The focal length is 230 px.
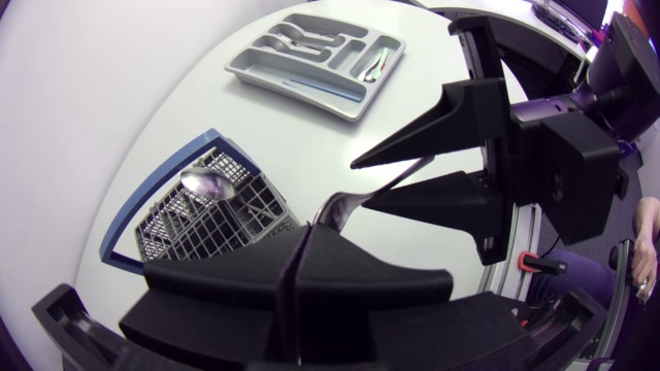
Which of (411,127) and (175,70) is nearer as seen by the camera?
(411,127)

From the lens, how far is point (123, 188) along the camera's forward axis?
1.523ft

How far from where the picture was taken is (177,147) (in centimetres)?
48.3

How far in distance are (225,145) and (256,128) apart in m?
0.263

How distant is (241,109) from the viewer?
1.635ft

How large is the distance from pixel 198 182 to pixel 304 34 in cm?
52.8

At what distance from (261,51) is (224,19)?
14.66 inches

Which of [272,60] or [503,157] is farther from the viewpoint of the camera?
[272,60]

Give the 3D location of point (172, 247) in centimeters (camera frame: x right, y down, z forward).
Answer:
(-18.9, 10.2, 24.4)

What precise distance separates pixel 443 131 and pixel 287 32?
617 mm

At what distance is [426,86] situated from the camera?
0.453m

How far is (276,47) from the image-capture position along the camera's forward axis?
21.98 inches

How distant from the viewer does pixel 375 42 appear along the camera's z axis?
1.608ft

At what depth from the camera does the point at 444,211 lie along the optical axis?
0.115 meters

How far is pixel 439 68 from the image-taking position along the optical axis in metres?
0.473

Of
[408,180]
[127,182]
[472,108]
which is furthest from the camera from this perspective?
[127,182]

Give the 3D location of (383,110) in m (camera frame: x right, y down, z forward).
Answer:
(0.123, -0.112, 0.437)

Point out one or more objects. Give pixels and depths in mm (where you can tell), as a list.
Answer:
- organizer [314,62]
- basket [206,223]: 255 mm
- blue-edged mat [118,242]
